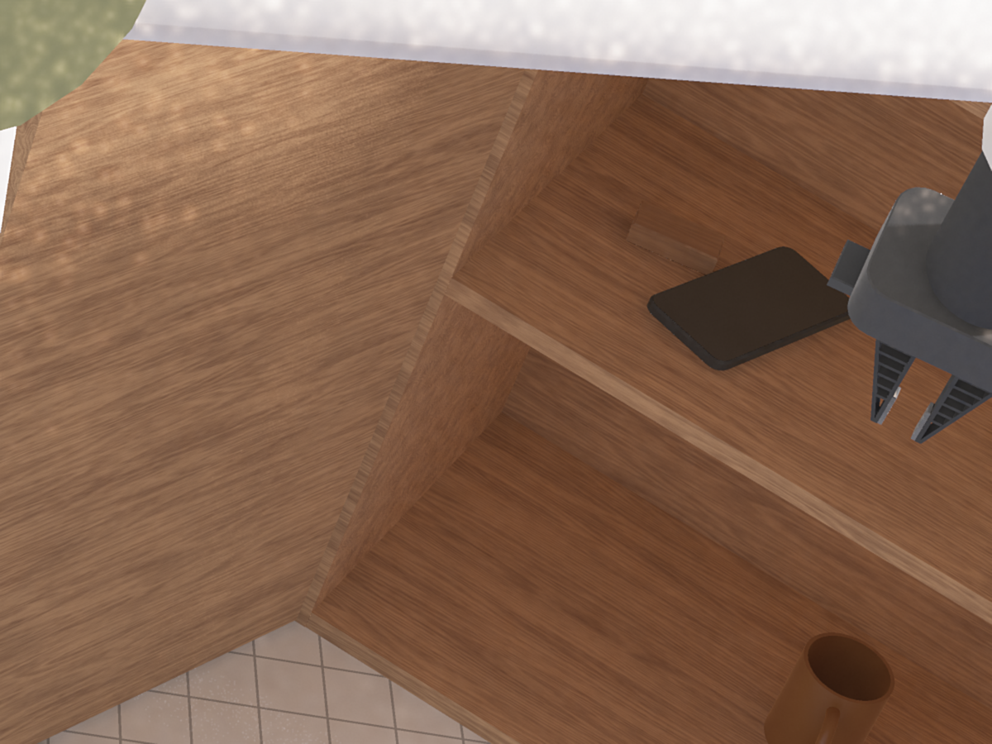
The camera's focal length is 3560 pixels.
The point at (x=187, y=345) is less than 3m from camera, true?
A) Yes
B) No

A

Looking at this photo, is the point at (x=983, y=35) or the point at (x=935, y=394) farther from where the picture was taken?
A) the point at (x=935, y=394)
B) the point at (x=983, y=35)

A

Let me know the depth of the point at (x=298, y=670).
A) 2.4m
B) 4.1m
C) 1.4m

A

